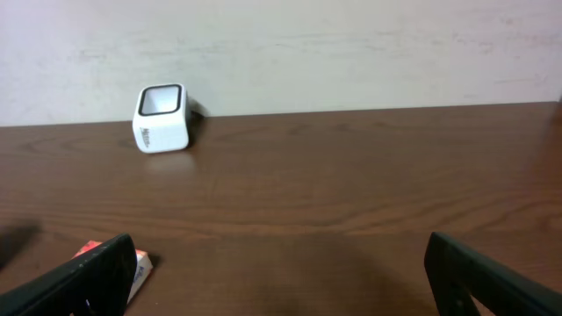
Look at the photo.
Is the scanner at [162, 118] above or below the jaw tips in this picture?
Above
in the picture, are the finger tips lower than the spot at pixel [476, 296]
No
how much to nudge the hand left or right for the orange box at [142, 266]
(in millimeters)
Left 44mm
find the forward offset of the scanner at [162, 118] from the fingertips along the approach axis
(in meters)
Roughly 0.378m
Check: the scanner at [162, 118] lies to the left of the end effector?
Yes
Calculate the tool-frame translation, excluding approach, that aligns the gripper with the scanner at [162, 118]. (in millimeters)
Left 193mm and down 66mm
